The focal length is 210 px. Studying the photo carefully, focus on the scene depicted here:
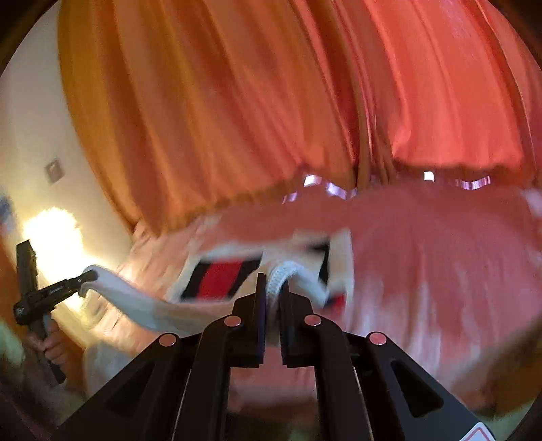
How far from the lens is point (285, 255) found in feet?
1.667

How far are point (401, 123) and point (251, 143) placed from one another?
49.3 cm

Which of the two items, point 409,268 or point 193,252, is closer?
point 409,268

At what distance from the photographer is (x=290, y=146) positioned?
2.169 ft

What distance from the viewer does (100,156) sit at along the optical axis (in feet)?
2.110

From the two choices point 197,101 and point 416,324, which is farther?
point 197,101

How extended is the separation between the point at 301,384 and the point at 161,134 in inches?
31.27

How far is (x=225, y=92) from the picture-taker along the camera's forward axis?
1.820 ft

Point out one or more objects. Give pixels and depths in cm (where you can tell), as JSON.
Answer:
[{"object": "pink bedspread", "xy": [440, 254], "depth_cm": 34.8}, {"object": "garment", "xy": [220, 280], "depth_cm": 50.3}, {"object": "switch plate", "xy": [54, 171]}]

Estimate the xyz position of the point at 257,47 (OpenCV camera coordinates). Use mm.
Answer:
(-47, -535, 454)

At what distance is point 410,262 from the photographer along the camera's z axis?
1.223 feet

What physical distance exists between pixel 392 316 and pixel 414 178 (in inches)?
20.19

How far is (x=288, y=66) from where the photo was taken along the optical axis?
470 mm

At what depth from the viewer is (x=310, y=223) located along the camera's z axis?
1.993ft

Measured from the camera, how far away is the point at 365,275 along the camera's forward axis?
1.301ft

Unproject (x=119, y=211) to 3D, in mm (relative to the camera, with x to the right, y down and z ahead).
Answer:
(-742, -81, 822)

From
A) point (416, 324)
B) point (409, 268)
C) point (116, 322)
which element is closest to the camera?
point (416, 324)

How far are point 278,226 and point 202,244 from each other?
0.281m
